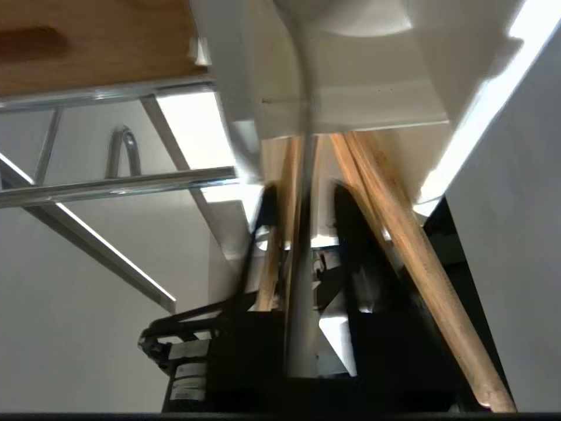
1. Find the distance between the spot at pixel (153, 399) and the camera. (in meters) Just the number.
0.617
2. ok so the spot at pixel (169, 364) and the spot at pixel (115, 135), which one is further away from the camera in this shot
spot at pixel (115, 135)
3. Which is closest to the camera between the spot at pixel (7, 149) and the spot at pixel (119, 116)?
spot at pixel (7, 149)
